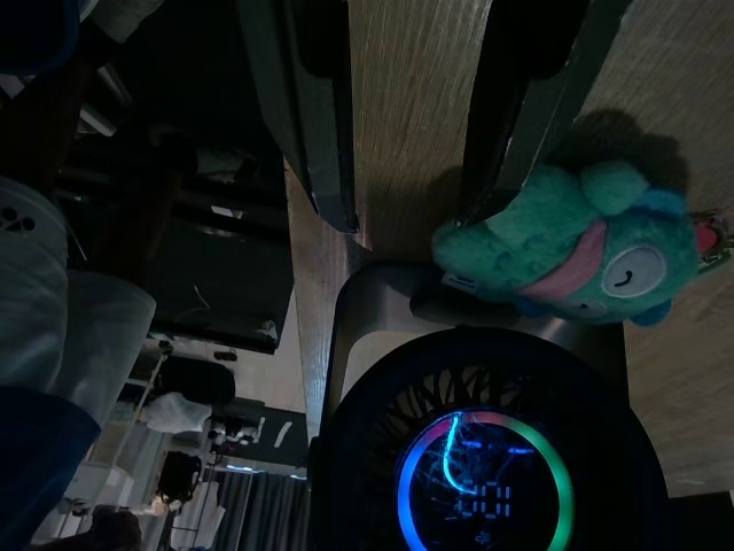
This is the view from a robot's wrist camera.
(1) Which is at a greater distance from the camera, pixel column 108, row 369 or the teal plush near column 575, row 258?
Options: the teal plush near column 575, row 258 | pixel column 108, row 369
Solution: pixel column 108, row 369
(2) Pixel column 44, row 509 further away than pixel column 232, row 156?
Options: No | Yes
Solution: No
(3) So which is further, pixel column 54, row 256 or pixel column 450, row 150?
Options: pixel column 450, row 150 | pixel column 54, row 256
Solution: pixel column 54, row 256
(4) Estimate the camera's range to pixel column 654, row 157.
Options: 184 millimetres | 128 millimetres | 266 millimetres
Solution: 184 millimetres
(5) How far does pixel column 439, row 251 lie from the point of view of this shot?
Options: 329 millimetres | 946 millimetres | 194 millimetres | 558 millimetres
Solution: 194 millimetres
